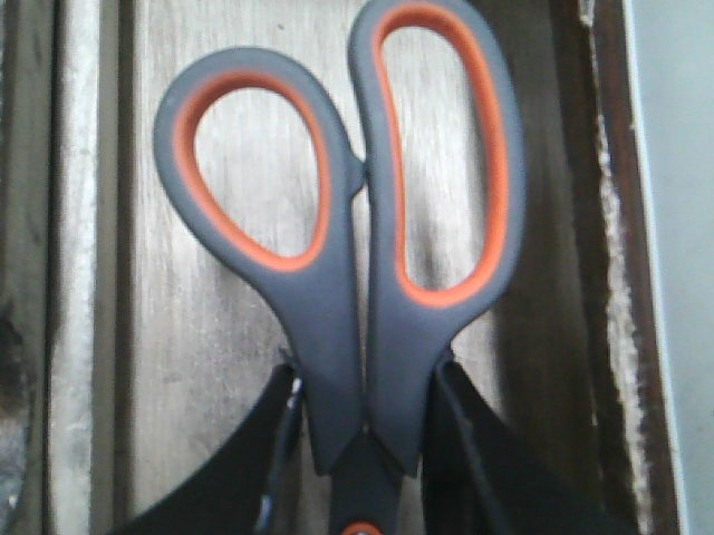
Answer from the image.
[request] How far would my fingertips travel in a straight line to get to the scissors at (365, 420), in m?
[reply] The scissors at (365, 420) lies roughly 0.017 meters from the fingertips.
